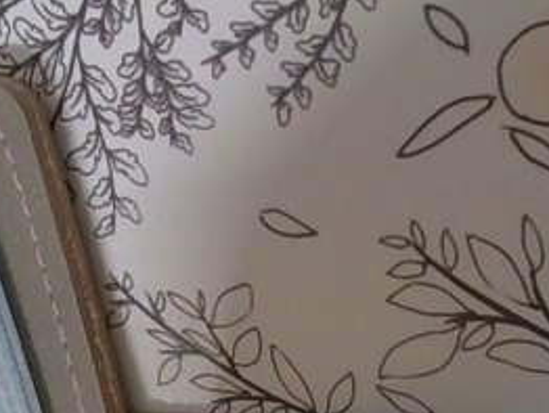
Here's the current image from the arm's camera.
<question>Tell me the distance between the camera and the point at [252, 137].</question>
<answer>79 mm.</answer>
<question>What's the 3D distance the point at [415, 294] to the point at [252, 137]?</question>
<answer>I'd say 21 mm.</answer>
<question>Is the point at [459, 208] more than 150 mm from where the picture was taken? (Y/N)</question>
<answer>N</answer>
<question>Work out how far the point at [415, 294] is from the camera's viewpoint.</question>
<answer>It's roughly 78 mm from the lens.</answer>
<question>What's the range from the camera to the point at [66, 103]?</question>
<answer>I'd estimate 84 mm.</answer>
